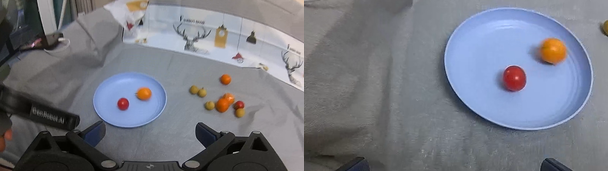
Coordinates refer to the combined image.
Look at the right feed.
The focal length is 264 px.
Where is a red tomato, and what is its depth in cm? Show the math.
Position in the image: (514, 78)
Edge pixels: (514, 65), (514, 92)
Apparent size = 92 - 65 = 27 px
Real size: about 3.2 cm
Depth = focal length * real size / apparent size = 264 * 3.2 / 27 = 31.3 cm
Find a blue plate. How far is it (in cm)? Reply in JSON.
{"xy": [481, 43], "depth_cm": 36.4}
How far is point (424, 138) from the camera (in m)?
0.31
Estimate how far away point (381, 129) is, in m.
0.28
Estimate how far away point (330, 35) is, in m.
0.23
